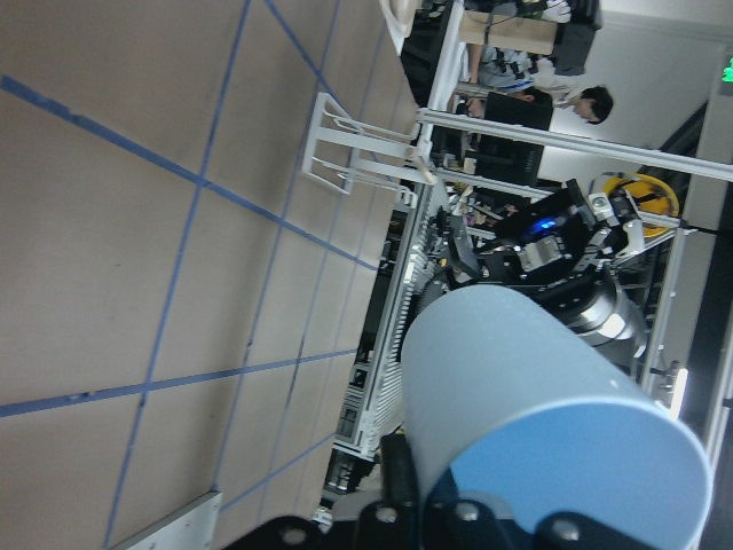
The distance between the lens and point (154,179) is 17.8 inches.
Of point (73,364) and point (173,411), the one sitting further away is point (173,411).
Of point (63,266) and point (109,351), the more remote from the camera is point (109,351).
The camera sees point (646,152) at a depth of 40.0 inches.
The range from the camera to point (4,117) is 12.8 inches.
